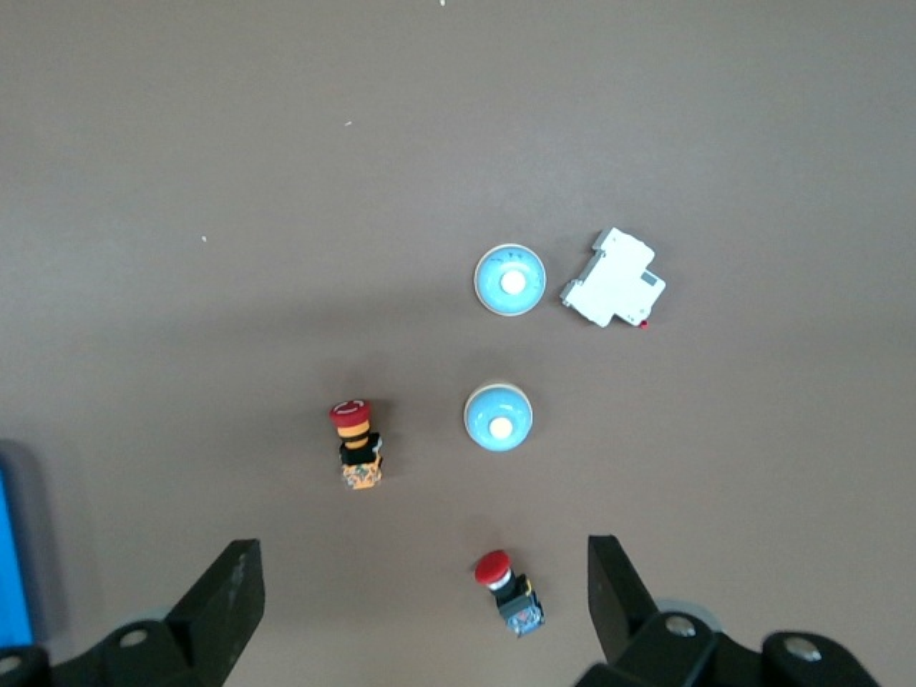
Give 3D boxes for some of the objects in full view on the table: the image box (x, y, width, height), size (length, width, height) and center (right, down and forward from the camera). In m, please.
blue plastic object: [474, 243, 73, 73], [0.060, 0.058, 0.039], [0.044, -0.056, 0.484] m
blue plastic object: [464, 384, 68, 68], [0.058, 0.055, 0.039], [0.037, 0.066, 0.505] m

